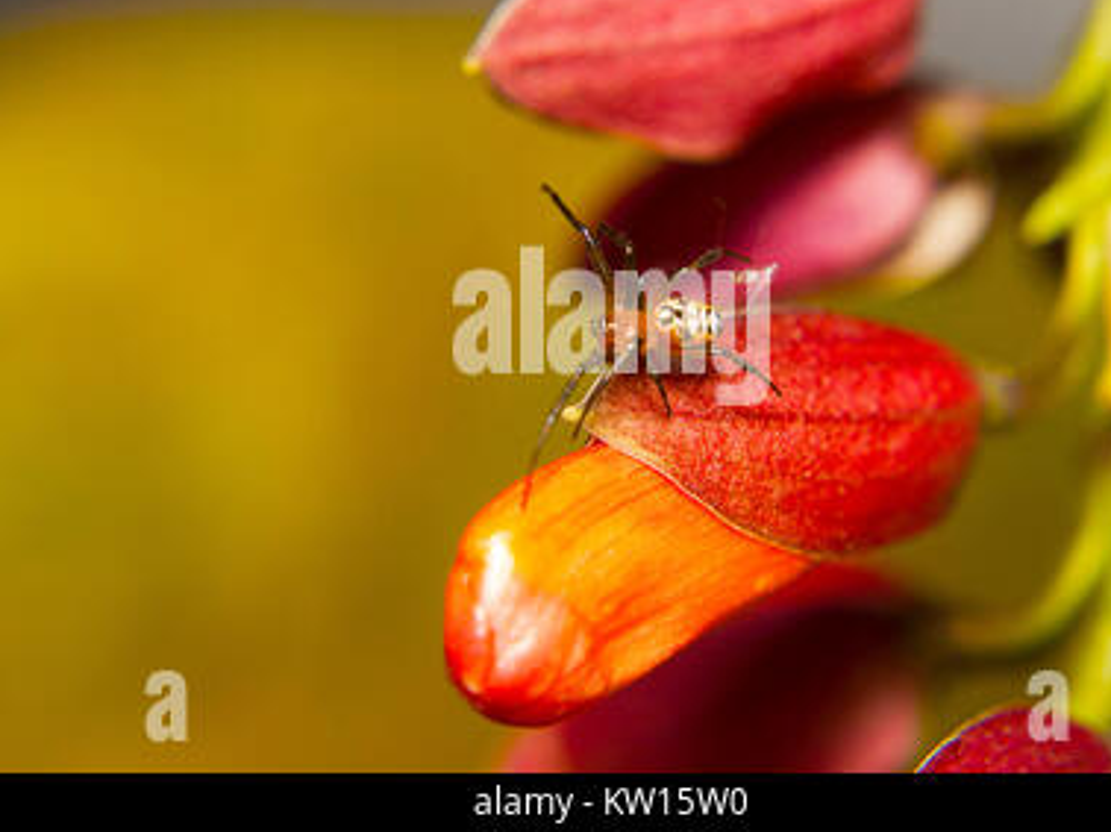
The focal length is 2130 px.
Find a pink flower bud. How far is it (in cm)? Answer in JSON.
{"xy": [792, 198], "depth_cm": 8.2}
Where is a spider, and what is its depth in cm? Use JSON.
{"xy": [639, 327], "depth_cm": 6.7}
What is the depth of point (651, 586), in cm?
6.4
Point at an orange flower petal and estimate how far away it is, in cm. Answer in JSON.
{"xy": [592, 586], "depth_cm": 6.3}
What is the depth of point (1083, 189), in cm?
7.8
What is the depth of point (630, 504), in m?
0.06
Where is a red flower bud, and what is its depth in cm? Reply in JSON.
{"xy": [665, 530], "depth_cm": 6.4}
